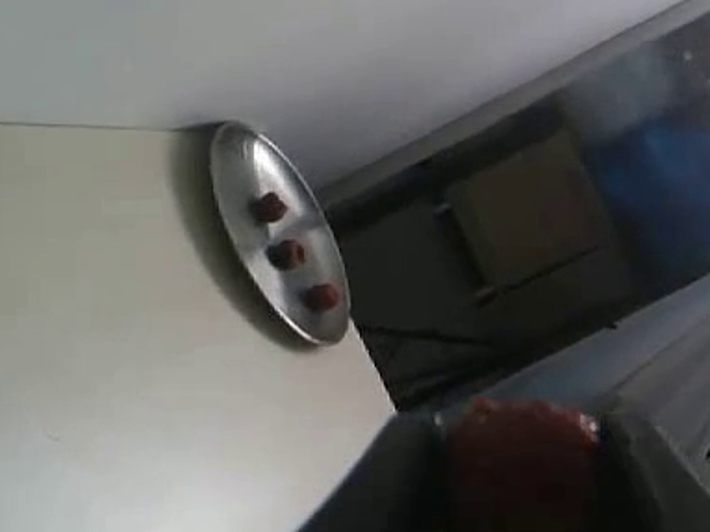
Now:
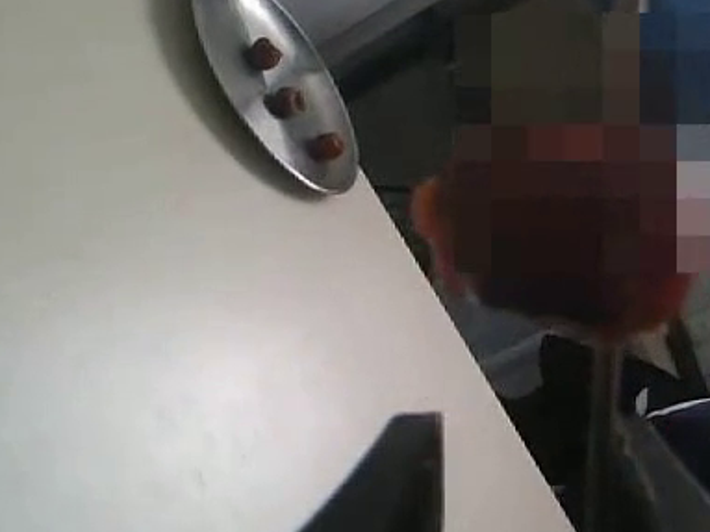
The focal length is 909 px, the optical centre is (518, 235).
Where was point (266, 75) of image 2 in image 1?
[270, 227]
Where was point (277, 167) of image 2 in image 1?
[274, 317]
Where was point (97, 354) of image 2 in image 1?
[90, 504]
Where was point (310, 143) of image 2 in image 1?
[307, 293]
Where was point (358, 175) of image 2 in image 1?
[349, 325]
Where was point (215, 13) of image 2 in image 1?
[230, 169]
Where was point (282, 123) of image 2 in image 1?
[282, 273]
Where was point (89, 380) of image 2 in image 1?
[81, 530]
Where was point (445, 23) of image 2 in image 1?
[437, 170]
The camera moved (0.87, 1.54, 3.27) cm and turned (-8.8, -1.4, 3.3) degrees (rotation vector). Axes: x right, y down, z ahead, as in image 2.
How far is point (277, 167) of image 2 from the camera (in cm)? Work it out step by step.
Same point in image 1: (274, 317)
Lens distortion: small
Corrected for the turn = (274, 317) rotated by (8.8, 1.4, -3.3) degrees = (299, 190)
Shift in y = 190 - 167 = 23 px
Pixels from centre = 190 - 235 = -45 px
Depth = (focal length * move down - pixels from centre * move ahead) / shift = (909 * 1.54 - (-45) * 3.27) / 23 = (1399.86 - (-147.15)) / 23 = 1547.01 / 23 = 67.3 cm
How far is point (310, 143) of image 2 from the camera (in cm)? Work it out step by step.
Same point in image 1: (307, 293)
Lens distortion: small
Corrected for the turn = (307, 293) rotated by (8.8, 1.4, -3.3) degrees = (330, 165)
Shift in y = 165 - 143 = 22 px
Pixels from centre = 165 - 235 = -70 px
Depth = (focal length * move down - pixels from centre * move ahead) / shift = (909 * 1.54 - (-70) * 3.27) / 22 = (1399.86 - (-228.9)) / 22 = 1628.76 / 22 = 74.0 cm
